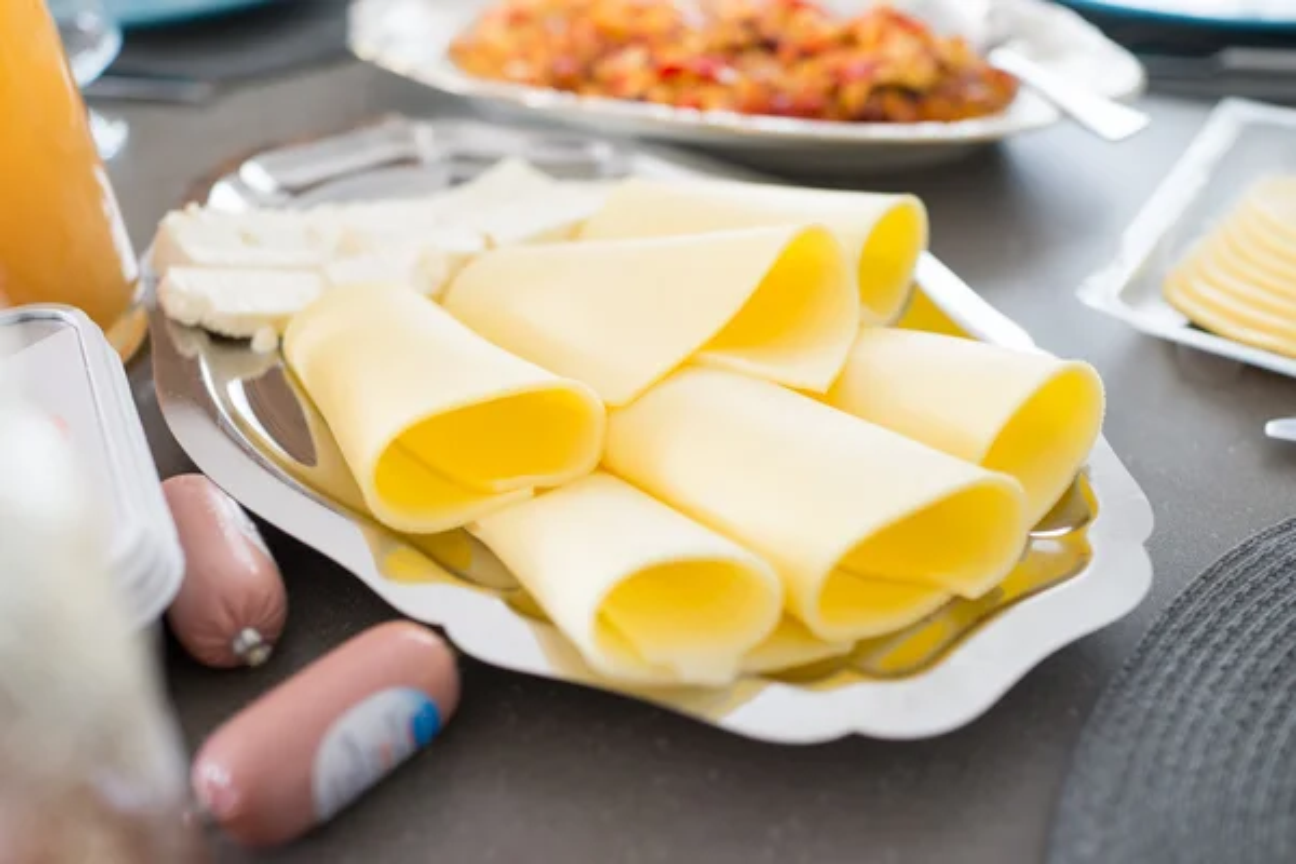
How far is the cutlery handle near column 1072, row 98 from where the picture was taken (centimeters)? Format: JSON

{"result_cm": 72.1}

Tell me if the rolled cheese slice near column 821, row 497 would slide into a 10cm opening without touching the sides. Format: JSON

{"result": true}

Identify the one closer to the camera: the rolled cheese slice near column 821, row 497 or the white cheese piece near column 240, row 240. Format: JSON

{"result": "rolled cheese slice"}

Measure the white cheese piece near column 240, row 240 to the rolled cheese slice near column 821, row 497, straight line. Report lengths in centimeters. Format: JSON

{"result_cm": 24.2}

